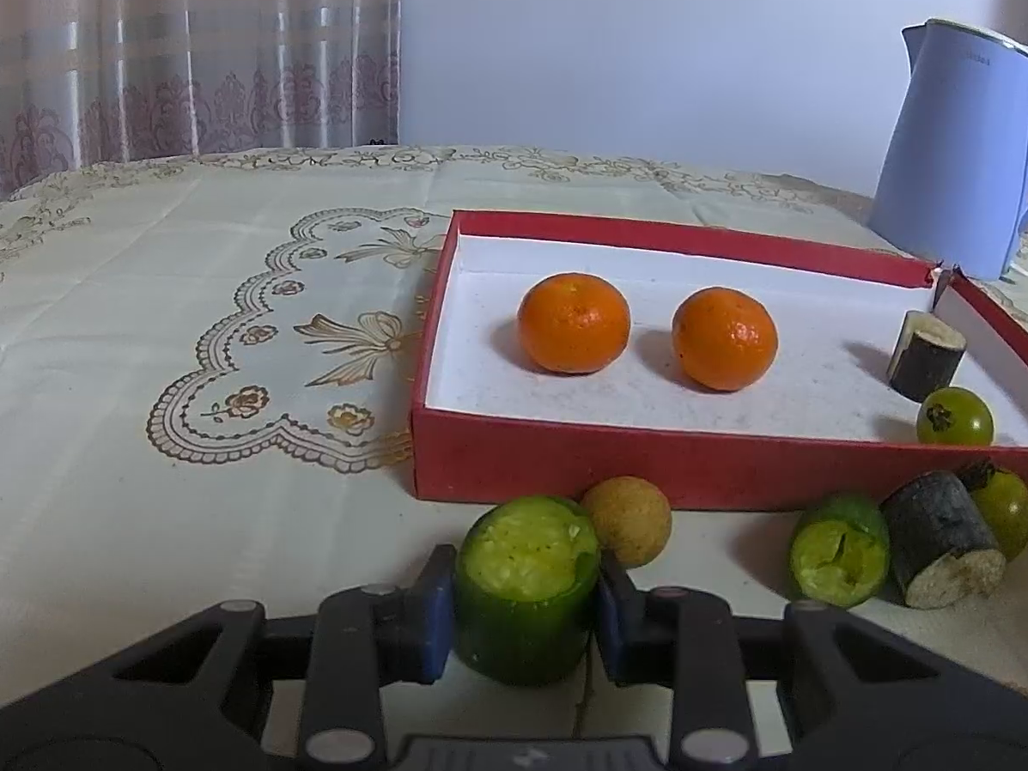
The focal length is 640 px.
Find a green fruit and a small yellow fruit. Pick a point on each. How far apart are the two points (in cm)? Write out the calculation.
Green fruit: at (840, 543), depth: about 16.4 cm
Small yellow fruit: at (630, 516), depth: about 17.2 cm
Difference across the image: about 6.1 cm
Depth difference = 17.2 - 16.4 = 0.8 cm
Distance = sqrt(difference across the image^2 + depth difference^2) = sqrt(6.1^2 + 0.8^2) = 6.2 cm
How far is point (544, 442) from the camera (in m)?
0.181
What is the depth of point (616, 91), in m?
1.110
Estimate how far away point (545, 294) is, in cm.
25.0
